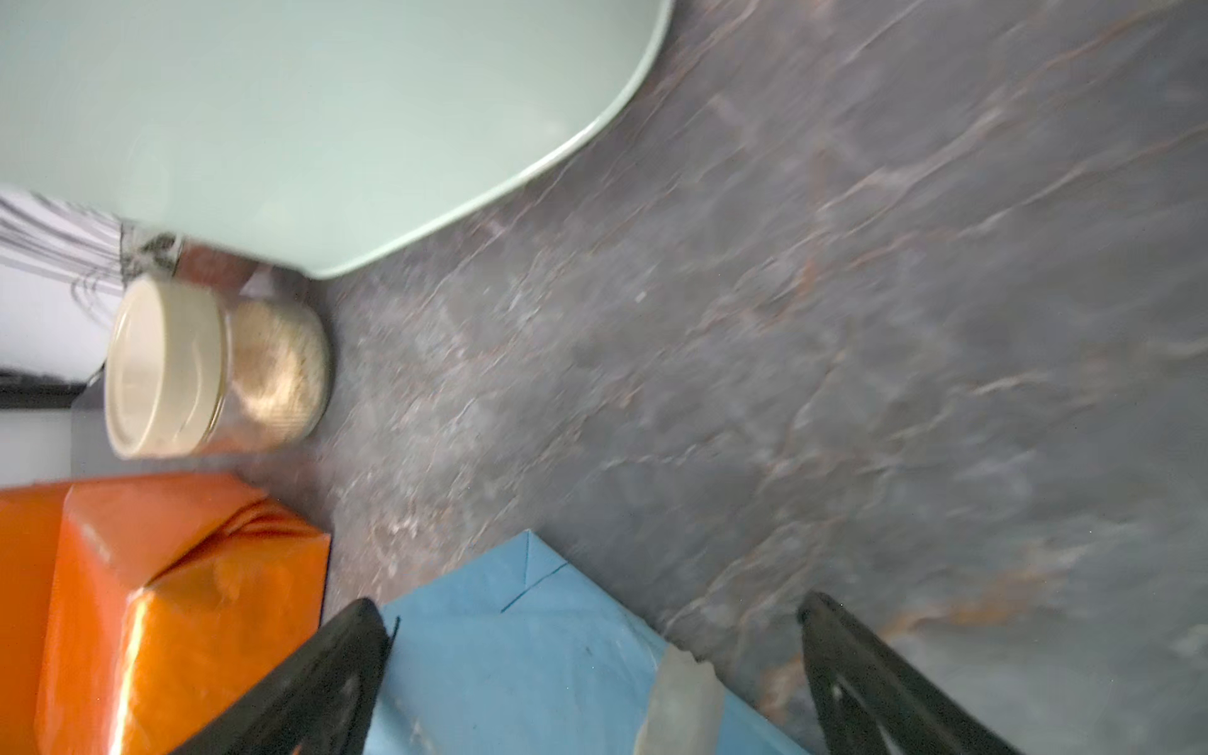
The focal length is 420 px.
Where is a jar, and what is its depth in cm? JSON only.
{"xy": [220, 363], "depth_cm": 19.4}
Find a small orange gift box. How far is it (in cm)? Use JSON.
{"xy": [186, 588], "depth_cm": 18.1}
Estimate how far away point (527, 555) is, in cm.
15.4
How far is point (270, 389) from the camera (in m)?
0.215
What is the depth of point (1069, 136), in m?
0.099
